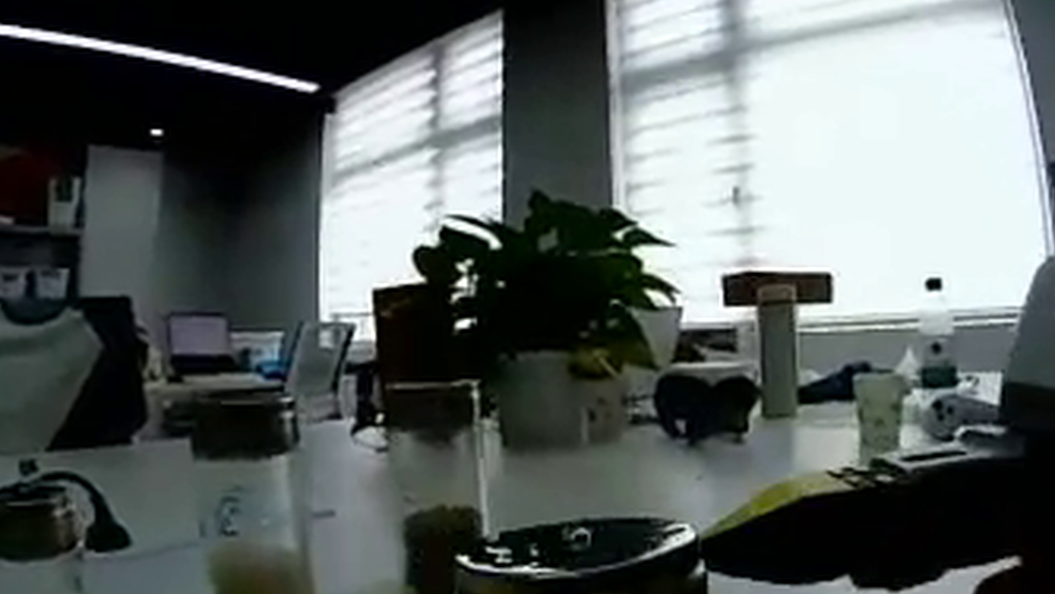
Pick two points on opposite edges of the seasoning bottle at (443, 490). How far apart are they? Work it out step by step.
Physical size ~ 5.0 cm
Opposite edges: (398, 494), (486, 487)
Size in pixels = sqrt((486 - 398)**2 + (494 - 487)**2) = 88 px
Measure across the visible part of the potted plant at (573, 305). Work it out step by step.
Physical size ~ 30.2 cm
Opposite edges: (461, 360), (646, 270)
Size in pixels = sqrt((646 - 461)**2 + (360 - 270)**2) = 206 px
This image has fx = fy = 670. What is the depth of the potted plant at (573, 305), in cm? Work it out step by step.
Depth = focal length * physical size / size in pixels = 670 * 30.2 / 206 = 98.2 cm
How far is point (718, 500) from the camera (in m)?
0.553
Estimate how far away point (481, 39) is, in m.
3.321
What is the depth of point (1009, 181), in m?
1.894
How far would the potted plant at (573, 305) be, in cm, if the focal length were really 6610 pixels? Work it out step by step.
Depth = focal length * physical size / size in pixels = 6610 * 30.2 / 206 = 969.0 cm
